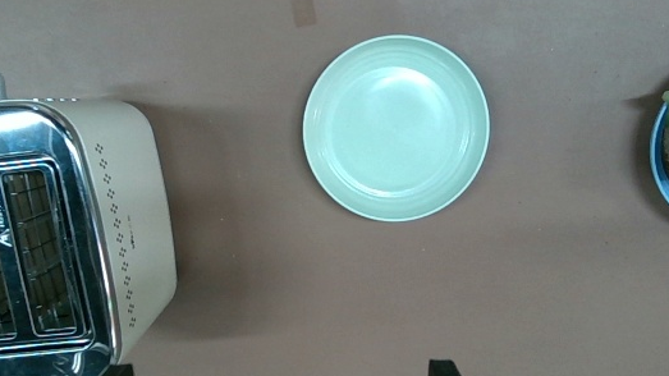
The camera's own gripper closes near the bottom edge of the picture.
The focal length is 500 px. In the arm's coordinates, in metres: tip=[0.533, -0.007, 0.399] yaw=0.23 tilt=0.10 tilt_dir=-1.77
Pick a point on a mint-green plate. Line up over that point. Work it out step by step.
Mint-green plate: at (395, 117)
Going straight down, the gripper lands at: (321, 178)
Error right in the image ≈ 0.082 m
Error up in the image ≈ 0.064 m
Image right, in the arm's axes = (cos(yaw), sin(yaw)) = (cos(0.23), sin(0.23)) = (0.974, 0.228)
Image up, in the arm's axes = (-sin(yaw), cos(yaw)) = (-0.228, 0.974)
Move = error right × image right + error up × image up = 0.082 × (0.974, 0.228) + 0.064 × (-0.228, 0.974) = (0.065, 0.081) m
Target = tip + move = (0.533, -0.007) + (0.065, 0.081) = (0.598, 0.074) m
Distance to move = √(0.065² + 0.081²) = 0.104 m
Lined up before the move (within 0.02 m)? 0.104 ≥ 0.02, so no
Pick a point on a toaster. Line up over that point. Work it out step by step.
Toaster: at (37, 198)
Going straight down, the gripper lands at: (321, 178)
Error right in the image ≈ -0.232 m
Error up in the image ≈ 0.010 m, after correcting for the viewing angle (in raw pixels, the point is below the landing spot)
Image right, in the arm's axes = (cos(yaw), sin(yaw)) = (cos(0.23), sin(0.23)) = (0.974, 0.228)
Image up, in the arm's axes = (-sin(yaw), cos(yaw)) = (-0.228, 0.974)
Move = error right × image right + error up × image up = -0.232 × (0.974, 0.228) + 0.010 × (-0.228, 0.974) = (-0.228, -0.043) m
Target = tip + move = (0.533, -0.007) + (-0.228, -0.043) = (0.305, -0.050) m
Distance to move = √((-0.228)² + (-0.043)²) = 0.232 m
Lined up before the move (within 0.02 m)? 0.232 ≥ 0.02, so no
